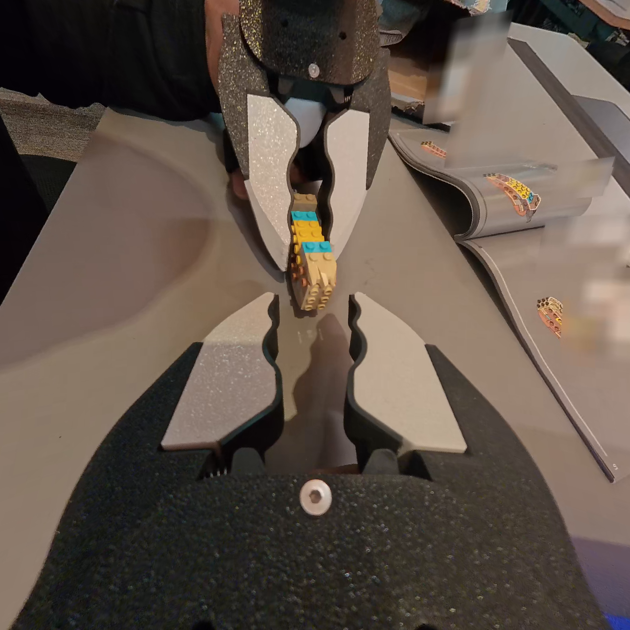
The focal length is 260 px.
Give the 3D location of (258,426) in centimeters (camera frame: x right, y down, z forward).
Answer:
(-1.5, 2.9, 6.8)

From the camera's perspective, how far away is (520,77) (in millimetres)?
422

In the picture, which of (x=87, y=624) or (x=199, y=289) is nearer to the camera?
(x=87, y=624)

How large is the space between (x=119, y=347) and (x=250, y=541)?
151mm

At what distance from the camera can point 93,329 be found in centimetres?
15.5

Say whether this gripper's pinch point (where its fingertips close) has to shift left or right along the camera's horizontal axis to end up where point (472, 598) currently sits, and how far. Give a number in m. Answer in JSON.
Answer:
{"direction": "right", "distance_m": 0.023}

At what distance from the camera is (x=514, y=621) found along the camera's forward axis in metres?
0.037

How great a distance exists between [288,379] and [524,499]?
122mm

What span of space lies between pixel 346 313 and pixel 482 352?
10.2 cm

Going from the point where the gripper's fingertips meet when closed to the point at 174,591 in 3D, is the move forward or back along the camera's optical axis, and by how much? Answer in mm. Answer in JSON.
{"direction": "back", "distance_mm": 105}

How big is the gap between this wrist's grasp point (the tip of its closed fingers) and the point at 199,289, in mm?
84

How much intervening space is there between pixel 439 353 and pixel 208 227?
0.602 feet

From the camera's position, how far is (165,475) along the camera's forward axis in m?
0.056

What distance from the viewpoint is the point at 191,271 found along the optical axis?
18.2 cm

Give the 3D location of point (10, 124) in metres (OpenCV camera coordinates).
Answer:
(-1.332, -0.830, 1.154)

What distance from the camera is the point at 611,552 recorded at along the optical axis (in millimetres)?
145

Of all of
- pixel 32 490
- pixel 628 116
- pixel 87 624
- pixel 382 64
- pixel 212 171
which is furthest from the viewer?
pixel 628 116

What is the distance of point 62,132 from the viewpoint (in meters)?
1.212

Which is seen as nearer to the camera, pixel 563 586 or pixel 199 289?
pixel 563 586

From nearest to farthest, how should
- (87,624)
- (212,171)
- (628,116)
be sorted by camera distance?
(87,624)
(212,171)
(628,116)

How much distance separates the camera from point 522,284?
212 millimetres

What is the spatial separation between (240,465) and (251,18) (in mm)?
189

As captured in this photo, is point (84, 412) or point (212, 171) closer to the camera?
point (84, 412)

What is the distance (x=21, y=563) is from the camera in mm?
110

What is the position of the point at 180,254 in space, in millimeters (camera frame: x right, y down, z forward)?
(-95, -43, 187)

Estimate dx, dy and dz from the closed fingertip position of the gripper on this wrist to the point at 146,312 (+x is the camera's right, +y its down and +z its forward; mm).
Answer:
(-105, 8, 20)

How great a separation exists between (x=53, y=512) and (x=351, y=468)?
0.139 meters
